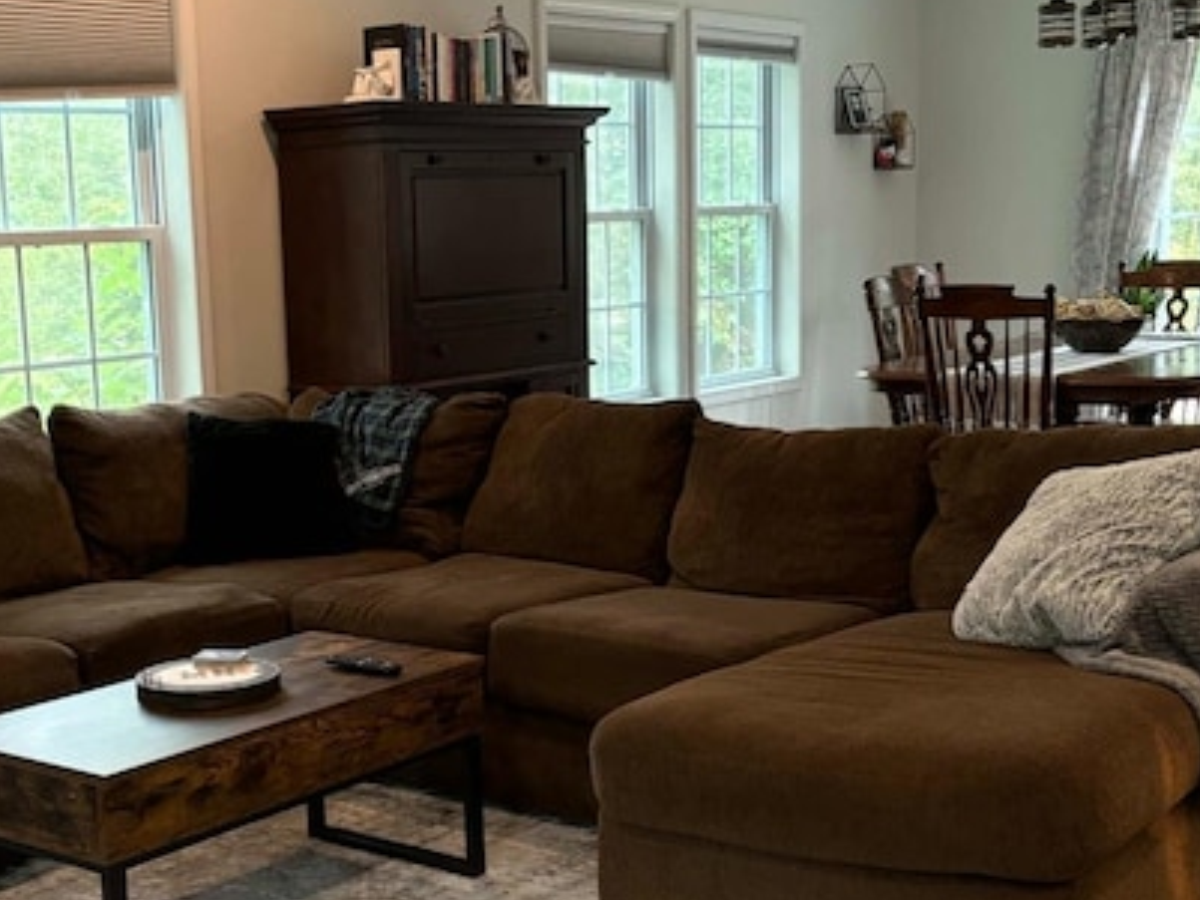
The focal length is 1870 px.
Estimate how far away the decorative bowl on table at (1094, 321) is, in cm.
606.6
